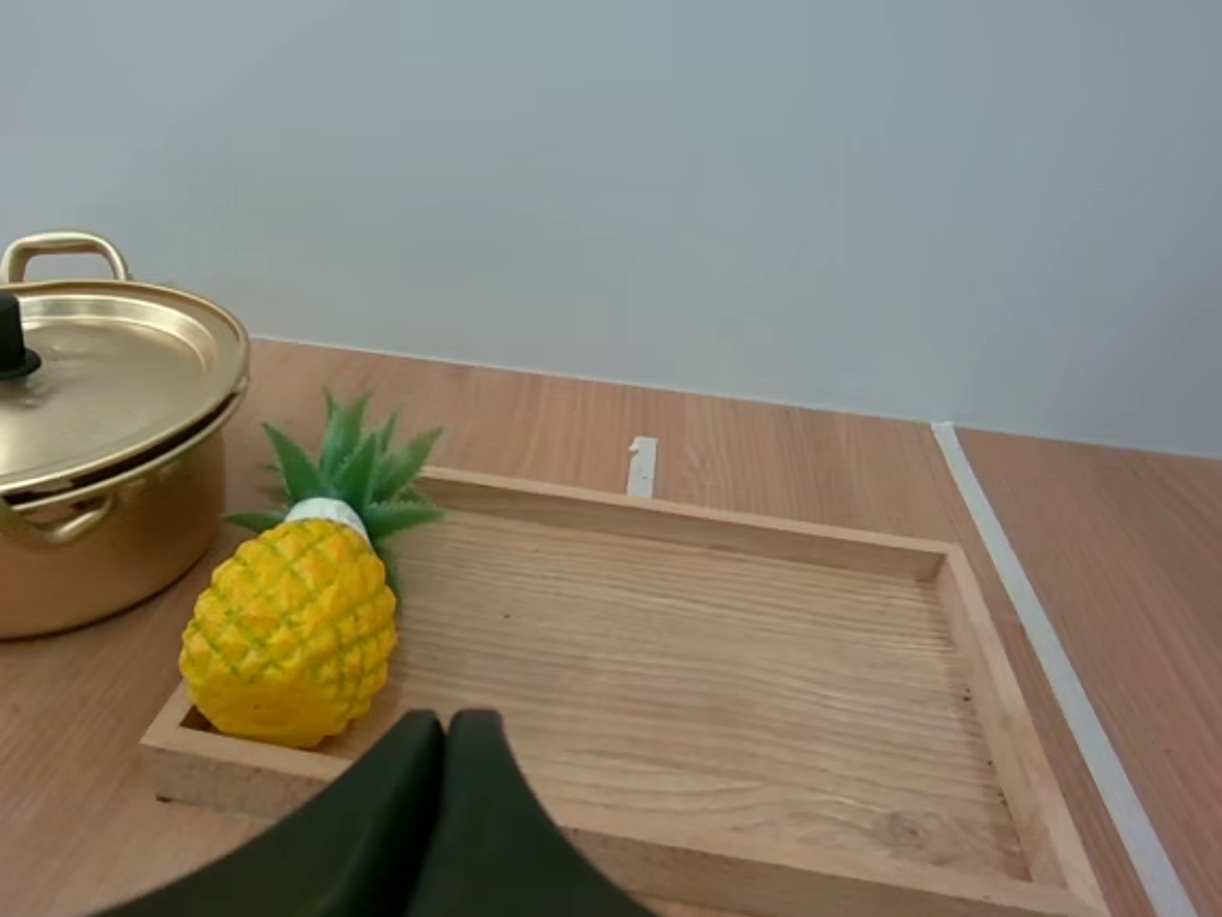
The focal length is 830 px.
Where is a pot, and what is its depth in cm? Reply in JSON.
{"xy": [41, 417], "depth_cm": 27.5}
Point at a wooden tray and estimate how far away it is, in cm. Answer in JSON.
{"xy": [768, 715], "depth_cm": 27.5}
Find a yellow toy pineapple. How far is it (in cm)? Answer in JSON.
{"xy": [289, 640], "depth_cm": 21.7}
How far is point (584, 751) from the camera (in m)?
0.259
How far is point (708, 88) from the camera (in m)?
0.385
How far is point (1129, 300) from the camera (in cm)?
41.1
